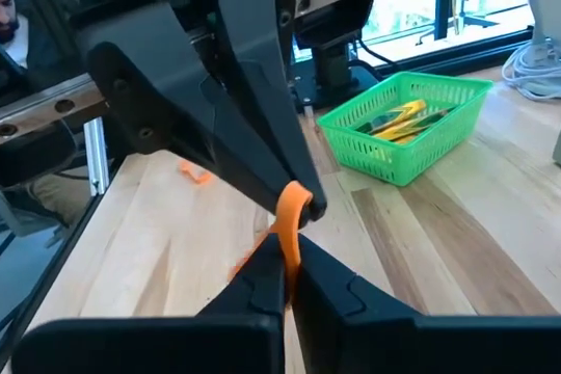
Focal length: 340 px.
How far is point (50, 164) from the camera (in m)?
0.136
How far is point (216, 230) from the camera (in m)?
0.352
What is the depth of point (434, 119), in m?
0.372
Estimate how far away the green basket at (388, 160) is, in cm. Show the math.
Physical span ~ 17.1 cm
Opposite edges: (341, 163), (486, 80)
Apparent span = sqrt((486 - 341)**2 + (163 - 80)**2) = 167 px
Distance from the camera = focal length * physical span / apparent span = 340 * 17.1 / 167 = 34.8 cm
